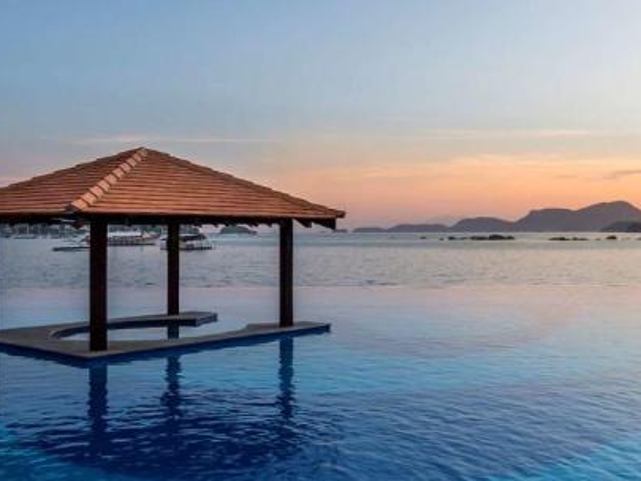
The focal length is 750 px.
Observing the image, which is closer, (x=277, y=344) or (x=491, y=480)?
(x=491, y=480)

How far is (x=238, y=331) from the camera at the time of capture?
1645 centimetres

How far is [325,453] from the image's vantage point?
8171mm

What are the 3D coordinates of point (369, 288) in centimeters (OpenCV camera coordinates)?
(218, 197, 3161)

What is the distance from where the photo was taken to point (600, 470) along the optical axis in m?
7.18

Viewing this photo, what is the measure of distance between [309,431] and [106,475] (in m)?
2.30

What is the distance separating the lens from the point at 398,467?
7.56m

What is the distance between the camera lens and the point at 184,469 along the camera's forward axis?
310 inches

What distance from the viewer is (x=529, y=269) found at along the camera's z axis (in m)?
49.4

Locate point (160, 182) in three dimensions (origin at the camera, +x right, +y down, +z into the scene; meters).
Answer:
(-3.02, -1.17, 15.28)

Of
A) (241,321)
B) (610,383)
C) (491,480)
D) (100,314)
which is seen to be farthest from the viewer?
(241,321)

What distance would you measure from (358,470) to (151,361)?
727cm

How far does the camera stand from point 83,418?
10.0m

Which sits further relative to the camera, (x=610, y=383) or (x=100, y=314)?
(x=100, y=314)

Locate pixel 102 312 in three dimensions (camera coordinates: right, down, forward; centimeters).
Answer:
(-366, 120, 1388)

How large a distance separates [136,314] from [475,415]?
565 inches

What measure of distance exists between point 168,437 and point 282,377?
344cm

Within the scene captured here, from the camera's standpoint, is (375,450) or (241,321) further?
(241,321)

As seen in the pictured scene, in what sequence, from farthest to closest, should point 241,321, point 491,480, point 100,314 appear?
point 241,321 > point 100,314 > point 491,480

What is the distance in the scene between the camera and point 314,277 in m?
42.6

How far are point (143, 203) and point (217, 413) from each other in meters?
5.34

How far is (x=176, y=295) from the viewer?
62.9 feet

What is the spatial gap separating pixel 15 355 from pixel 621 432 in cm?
1086
